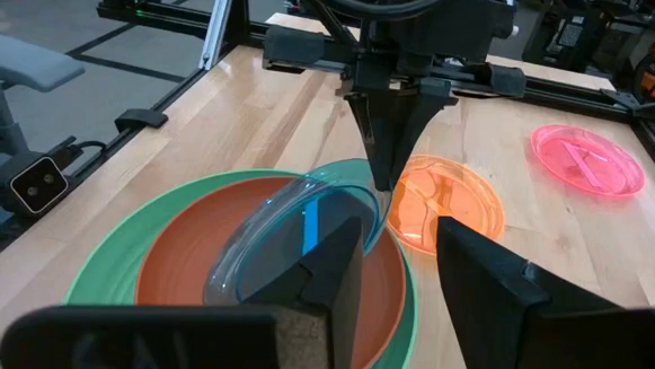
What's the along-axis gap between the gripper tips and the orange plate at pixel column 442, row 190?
32 centimeters.
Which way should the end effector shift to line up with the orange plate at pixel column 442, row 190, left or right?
Right.
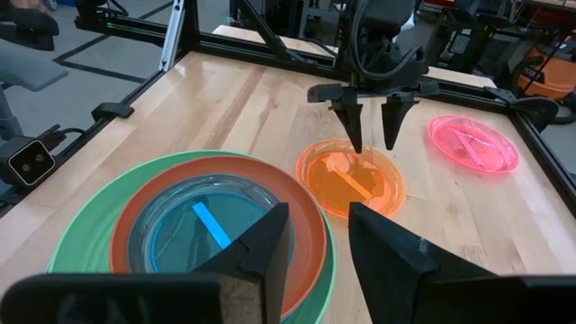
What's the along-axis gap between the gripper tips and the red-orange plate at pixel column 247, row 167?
22 centimeters.
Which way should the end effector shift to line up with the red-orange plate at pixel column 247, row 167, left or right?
Left.
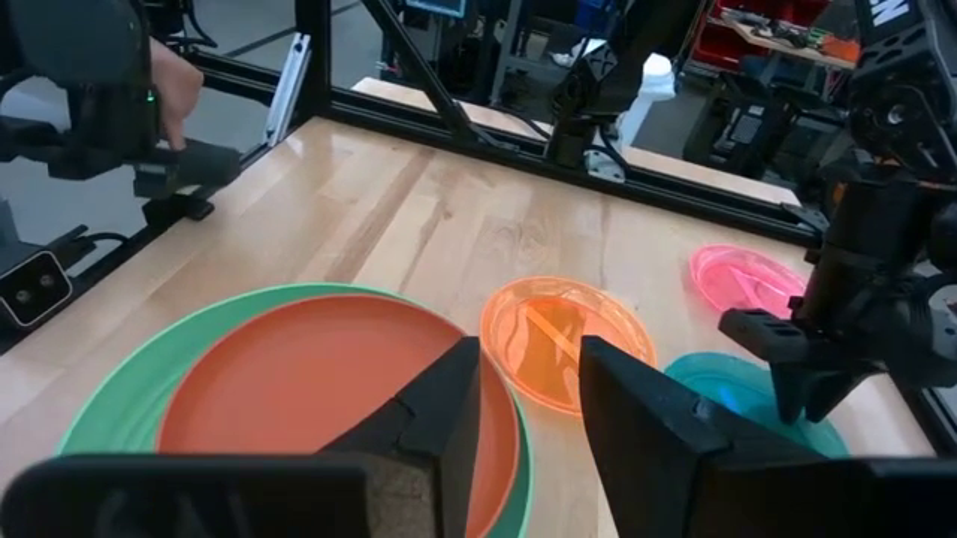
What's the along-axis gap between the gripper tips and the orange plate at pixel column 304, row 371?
18 centimeters.
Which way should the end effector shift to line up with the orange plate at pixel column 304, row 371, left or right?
Left.
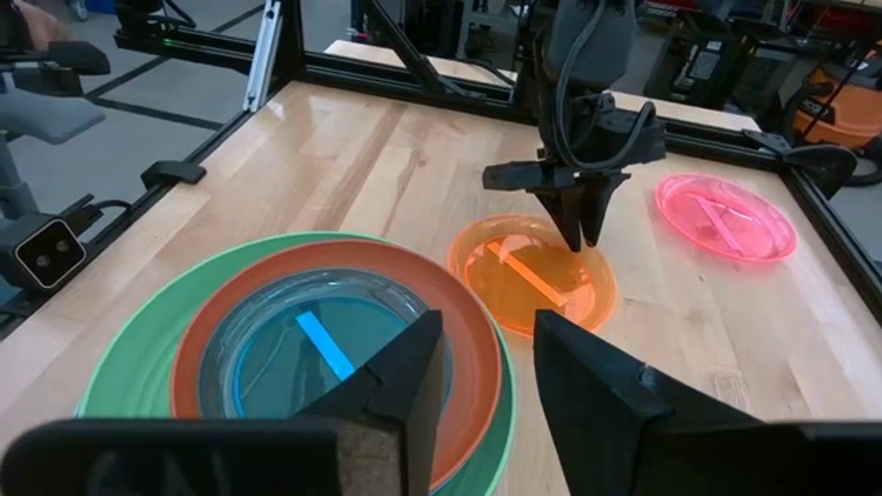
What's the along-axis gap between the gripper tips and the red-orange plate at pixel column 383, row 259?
22 centimeters.
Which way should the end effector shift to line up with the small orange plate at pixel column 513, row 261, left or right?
Right.
